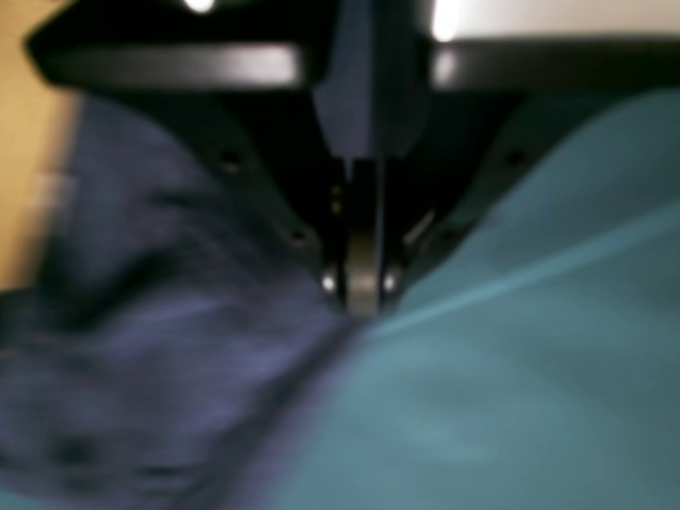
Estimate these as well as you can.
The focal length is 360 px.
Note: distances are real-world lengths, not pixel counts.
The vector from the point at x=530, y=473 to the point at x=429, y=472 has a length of 4.8 centimeters.
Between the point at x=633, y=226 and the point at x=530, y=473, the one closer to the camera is the point at x=633, y=226.
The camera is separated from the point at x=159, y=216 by 19.6 centimeters.
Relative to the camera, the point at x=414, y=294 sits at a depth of 17.8 centimeters.
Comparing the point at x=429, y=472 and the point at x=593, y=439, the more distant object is the point at x=429, y=472.
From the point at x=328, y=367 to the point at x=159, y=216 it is 11.5 centimeters.
